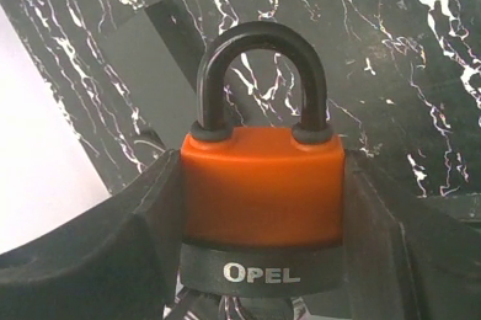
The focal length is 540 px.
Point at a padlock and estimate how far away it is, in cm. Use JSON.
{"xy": [262, 171], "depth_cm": 13.2}
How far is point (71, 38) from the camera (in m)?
0.67
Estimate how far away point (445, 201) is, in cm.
46.9
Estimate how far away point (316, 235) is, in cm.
13.7
